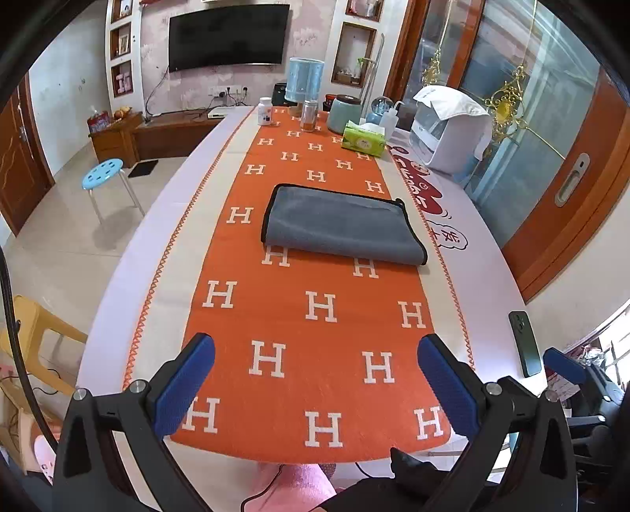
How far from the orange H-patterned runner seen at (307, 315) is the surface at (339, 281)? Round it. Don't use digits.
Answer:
eight centimetres
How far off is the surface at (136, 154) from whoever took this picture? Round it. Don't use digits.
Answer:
one hundred seventy-four centimetres
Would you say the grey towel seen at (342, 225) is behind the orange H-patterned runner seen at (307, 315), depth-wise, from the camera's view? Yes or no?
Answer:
yes
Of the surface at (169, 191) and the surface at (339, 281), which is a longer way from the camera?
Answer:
the surface at (169, 191)
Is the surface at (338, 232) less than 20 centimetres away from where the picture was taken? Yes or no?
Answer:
no
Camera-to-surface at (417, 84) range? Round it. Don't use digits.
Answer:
one hundred fifteen centimetres
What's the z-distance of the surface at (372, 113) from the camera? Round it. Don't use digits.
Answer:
eighty-four centimetres
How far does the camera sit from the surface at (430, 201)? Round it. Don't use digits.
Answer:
fifty-nine centimetres
